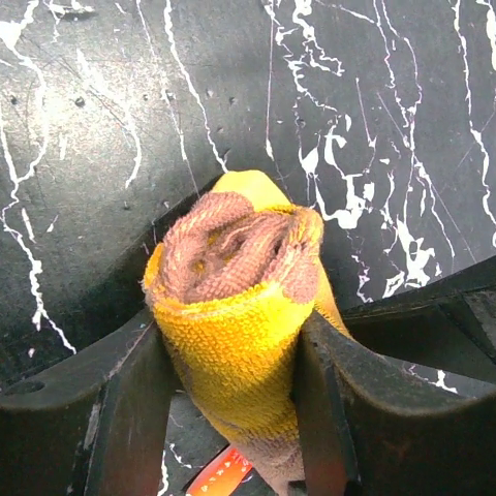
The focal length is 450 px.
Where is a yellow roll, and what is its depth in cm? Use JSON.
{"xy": [240, 331], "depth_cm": 10.2}
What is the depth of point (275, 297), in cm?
10.2
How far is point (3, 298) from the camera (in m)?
0.125
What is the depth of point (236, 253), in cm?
11.3
